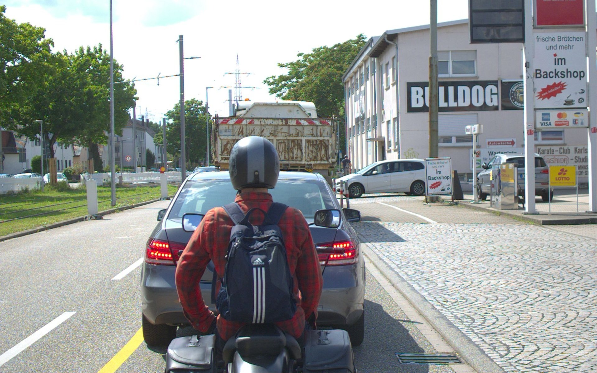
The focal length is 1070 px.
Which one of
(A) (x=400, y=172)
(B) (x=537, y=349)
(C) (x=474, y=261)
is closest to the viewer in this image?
(B) (x=537, y=349)

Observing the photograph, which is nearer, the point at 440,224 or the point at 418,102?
the point at 440,224

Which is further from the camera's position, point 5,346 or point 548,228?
point 548,228

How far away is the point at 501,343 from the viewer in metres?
8.88

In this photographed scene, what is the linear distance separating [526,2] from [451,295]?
14.9 meters

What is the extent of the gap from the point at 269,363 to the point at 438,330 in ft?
18.7

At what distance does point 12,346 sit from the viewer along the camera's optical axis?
911 cm

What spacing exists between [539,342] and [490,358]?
956 mm

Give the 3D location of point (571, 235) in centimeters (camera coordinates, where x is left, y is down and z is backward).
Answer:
(-520, 100, -2015)

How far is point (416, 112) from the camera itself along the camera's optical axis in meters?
49.5

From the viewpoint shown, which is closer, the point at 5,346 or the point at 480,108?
the point at 5,346

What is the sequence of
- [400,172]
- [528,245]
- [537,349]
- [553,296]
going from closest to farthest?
1. [537,349]
2. [553,296]
3. [528,245]
4. [400,172]

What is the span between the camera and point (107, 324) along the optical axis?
1024cm

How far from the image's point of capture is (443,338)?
31.8 ft

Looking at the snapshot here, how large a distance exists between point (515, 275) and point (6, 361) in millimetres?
7494

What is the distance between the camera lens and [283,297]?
4.58 meters

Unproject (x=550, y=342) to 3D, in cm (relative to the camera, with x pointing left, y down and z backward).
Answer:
(-212, 133, -890)

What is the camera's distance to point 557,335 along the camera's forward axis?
367 inches

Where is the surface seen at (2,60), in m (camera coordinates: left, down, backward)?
(15.72, -6.52, -57.07)

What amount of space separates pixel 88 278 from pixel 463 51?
3751cm

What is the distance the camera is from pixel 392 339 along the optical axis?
9385mm

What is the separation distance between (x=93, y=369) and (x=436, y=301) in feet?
15.6

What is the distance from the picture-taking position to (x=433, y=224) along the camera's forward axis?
24.8 metres
